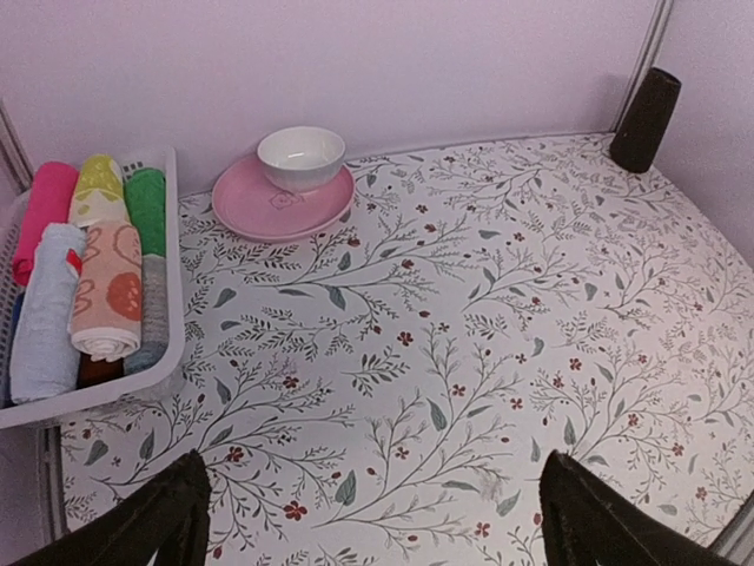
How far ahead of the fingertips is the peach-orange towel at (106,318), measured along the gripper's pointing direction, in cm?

About 17.2cm along the axis.

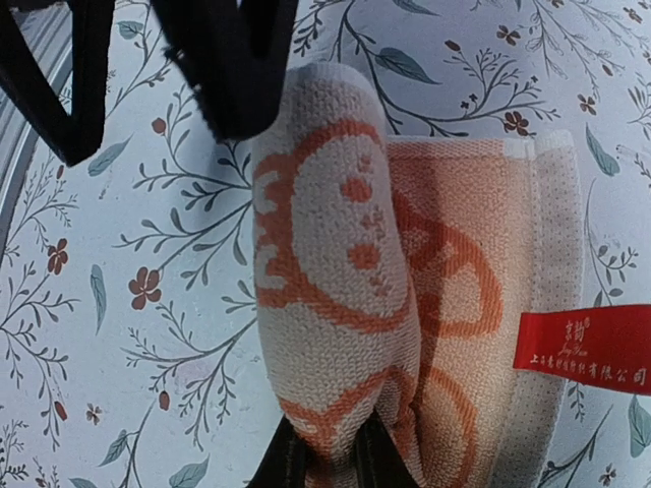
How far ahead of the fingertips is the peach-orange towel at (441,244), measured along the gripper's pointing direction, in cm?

About 2.9cm along the axis.

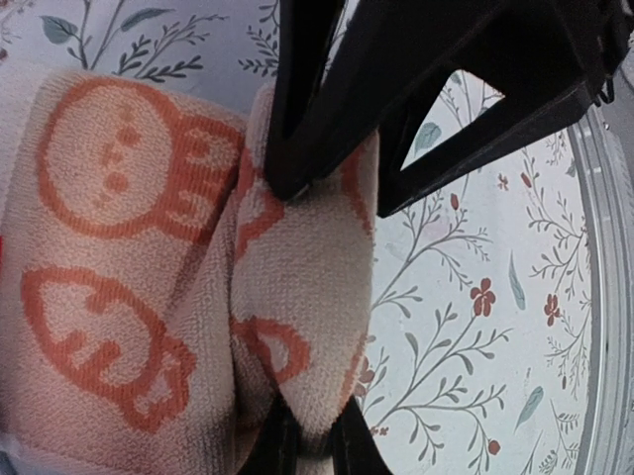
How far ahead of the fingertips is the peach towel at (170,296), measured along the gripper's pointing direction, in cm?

About 1.6cm along the axis.

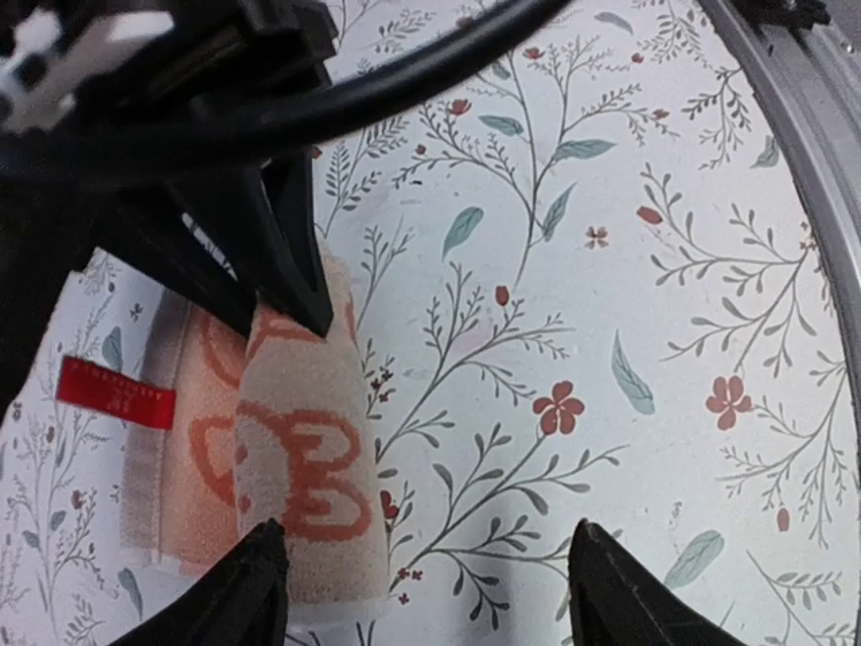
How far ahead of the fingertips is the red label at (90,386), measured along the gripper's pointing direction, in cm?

About 3.0cm along the axis.

